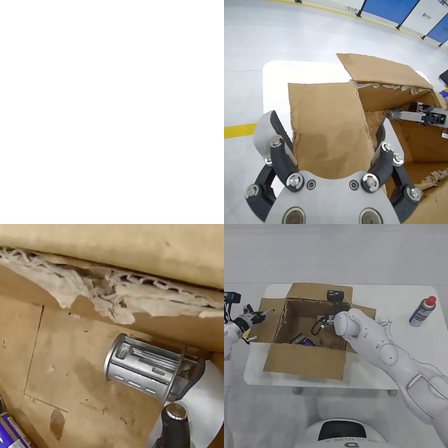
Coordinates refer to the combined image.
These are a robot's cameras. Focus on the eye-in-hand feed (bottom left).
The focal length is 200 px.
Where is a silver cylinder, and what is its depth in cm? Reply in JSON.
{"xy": [141, 370], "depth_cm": 15.2}
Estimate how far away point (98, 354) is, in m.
0.210
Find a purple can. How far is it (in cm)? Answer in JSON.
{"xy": [20, 446], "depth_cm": 22.3}
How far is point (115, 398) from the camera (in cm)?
20.8
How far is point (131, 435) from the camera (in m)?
0.204
